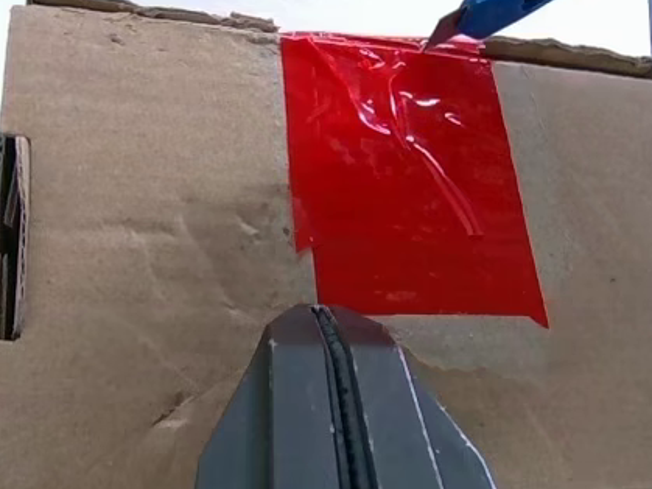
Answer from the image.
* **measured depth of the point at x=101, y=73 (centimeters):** 11.3
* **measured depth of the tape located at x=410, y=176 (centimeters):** 12.8
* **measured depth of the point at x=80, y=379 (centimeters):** 9.3
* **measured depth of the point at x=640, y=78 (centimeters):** 15.7
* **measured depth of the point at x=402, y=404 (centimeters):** 6.9
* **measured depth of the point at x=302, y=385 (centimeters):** 6.9
